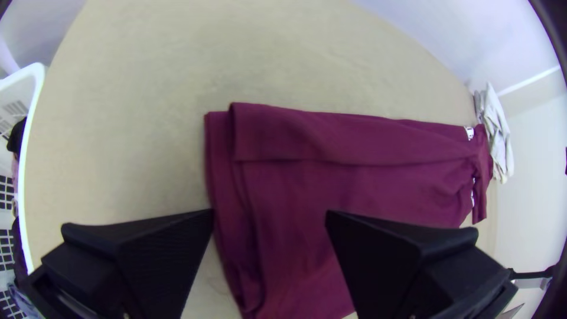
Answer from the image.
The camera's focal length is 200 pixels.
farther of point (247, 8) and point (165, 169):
Point (247, 8)
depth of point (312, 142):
12.4 cm
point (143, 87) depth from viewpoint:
11.4 cm
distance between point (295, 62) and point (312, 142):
7.8 cm
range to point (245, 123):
11.2 cm
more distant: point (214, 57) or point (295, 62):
Point (295, 62)
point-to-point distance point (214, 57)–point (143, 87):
5.6 cm
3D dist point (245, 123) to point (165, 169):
5.6 cm
